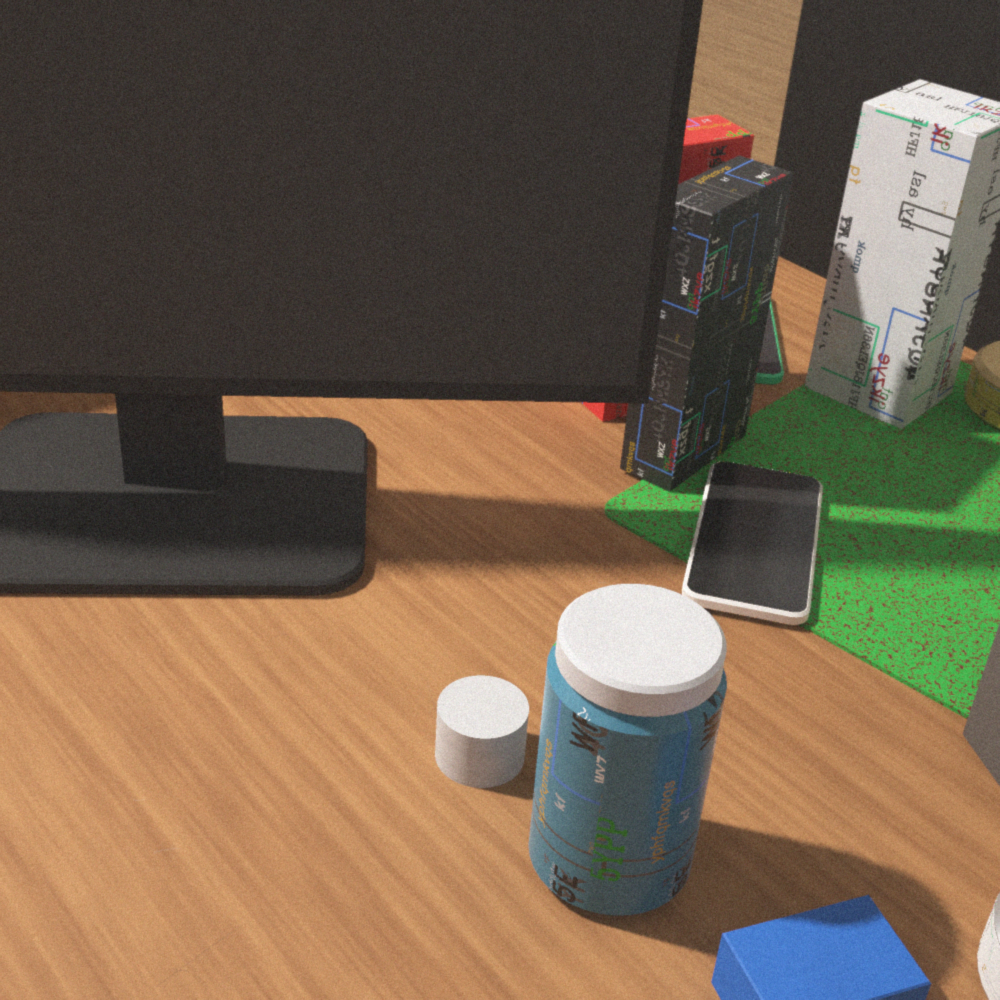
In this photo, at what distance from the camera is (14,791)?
622mm

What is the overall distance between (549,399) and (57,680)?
297mm

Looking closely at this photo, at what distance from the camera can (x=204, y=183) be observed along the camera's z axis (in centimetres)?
69.7

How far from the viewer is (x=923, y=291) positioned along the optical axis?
0.87m

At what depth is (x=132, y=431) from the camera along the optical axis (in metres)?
0.79

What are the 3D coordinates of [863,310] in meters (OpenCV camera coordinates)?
(0.233, -0.122, 0.906)

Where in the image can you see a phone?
[755,543]

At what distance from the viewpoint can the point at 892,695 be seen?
2.326ft

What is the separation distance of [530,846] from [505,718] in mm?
61

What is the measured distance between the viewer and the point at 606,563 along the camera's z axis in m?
0.79

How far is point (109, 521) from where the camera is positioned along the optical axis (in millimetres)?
774

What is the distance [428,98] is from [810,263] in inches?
75.76

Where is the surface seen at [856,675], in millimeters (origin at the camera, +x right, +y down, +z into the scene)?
(182, 90, 720)

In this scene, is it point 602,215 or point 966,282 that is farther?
point 966,282

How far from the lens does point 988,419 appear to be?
927 mm

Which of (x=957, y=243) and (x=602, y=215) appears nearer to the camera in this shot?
(x=602, y=215)

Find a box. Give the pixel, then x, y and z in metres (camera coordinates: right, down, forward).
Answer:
(709, 320), at (0.118, -0.101, 0.792)

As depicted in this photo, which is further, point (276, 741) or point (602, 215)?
point (602, 215)

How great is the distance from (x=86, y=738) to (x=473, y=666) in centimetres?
18.8
